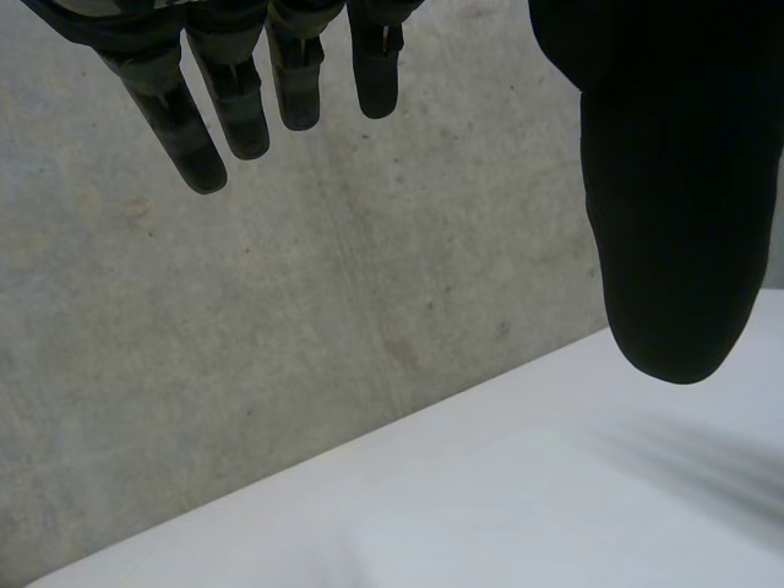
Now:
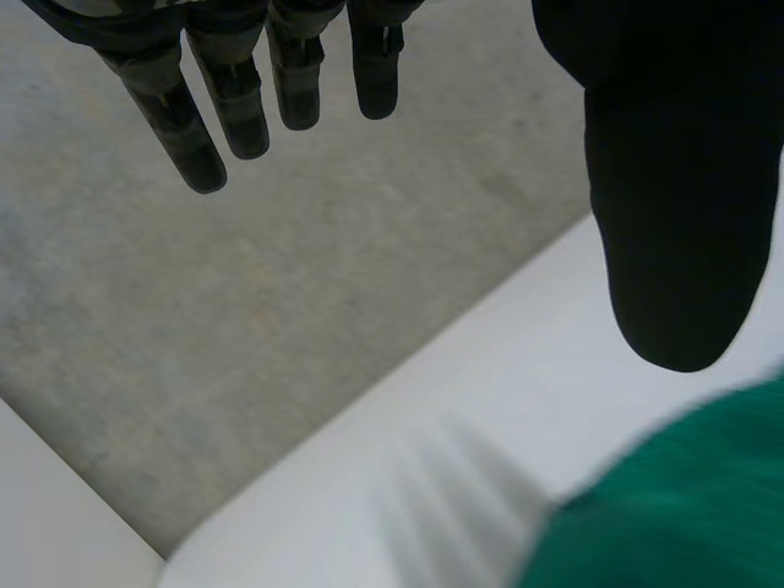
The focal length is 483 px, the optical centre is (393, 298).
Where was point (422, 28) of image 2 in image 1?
[376, 214]
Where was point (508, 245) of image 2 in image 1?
[394, 399]
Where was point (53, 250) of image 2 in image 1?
[3, 303]
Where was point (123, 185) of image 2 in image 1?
[87, 267]
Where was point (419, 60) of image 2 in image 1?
[366, 237]
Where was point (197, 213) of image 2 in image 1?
[143, 306]
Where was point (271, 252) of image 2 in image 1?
[195, 354]
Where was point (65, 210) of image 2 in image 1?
[28, 273]
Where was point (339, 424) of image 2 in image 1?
[203, 516]
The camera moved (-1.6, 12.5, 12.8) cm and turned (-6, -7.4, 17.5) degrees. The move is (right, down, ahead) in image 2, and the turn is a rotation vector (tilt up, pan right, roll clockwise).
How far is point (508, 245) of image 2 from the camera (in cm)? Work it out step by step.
Match in image 1: (394, 399)
Lens distortion: small
Corrected for the turn = (394, 399) rotated by (6, 7.4, -17.5) degrees = (478, 334)
Shift in y = 334 − 245 = 89 px
Pixels from centre = 334 − 298 = 36 px
Depth = (focal length × move down − pixels from centre × move ahead) / shift = (483 × 12.5 − 36 × 12.8) / 89 = (6037.5 − 460.8) / 89 = 5576.7 / 89 = 62.7 cm
